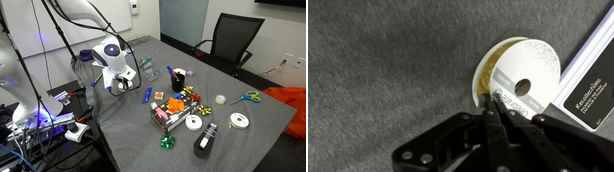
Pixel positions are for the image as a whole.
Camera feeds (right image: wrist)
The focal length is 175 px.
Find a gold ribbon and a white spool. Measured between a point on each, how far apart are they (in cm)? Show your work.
Gold ribbon: at (486, 73), depth ≈ 17.1 cm
White spool: at (518, 71), depth ≈ 17.4 cm
Offset across the image ≈ 3.2 cm
Depth offset = 17.4 - 17.1 = 0.3 cm
Distance = √(offset across the image² + depth offset²) = √(3.2² + 0.3²) = 3.2 cm
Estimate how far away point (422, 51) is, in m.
0.165
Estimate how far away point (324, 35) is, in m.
0.137
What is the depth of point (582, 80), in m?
0.228
